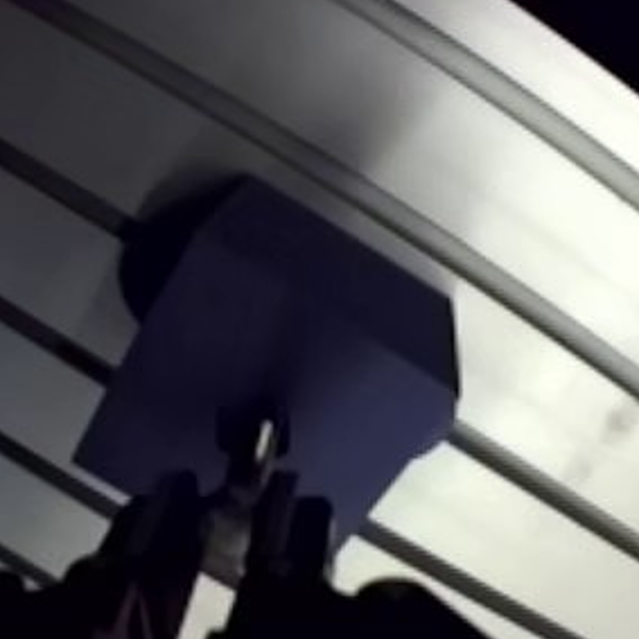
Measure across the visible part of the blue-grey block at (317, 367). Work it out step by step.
Real size ≈ 7.9 cm
Endpoints: (140, 323), (455, 402)
Size in the image = √((455 - 140)² + (402 - 323)²) = 325 px
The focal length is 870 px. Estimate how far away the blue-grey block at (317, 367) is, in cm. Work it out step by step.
Distance from the camera = focal length · real size / size in the image = 870 · 7.9 / 325 = 21.1 cm
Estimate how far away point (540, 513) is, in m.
0.30
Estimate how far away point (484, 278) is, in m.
0.27
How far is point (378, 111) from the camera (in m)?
0.24
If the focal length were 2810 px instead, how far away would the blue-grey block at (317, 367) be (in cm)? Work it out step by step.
Distance from the camera = focal length · real size / size in the image = 2810 · 7.9 / 325 = 68.3 cm
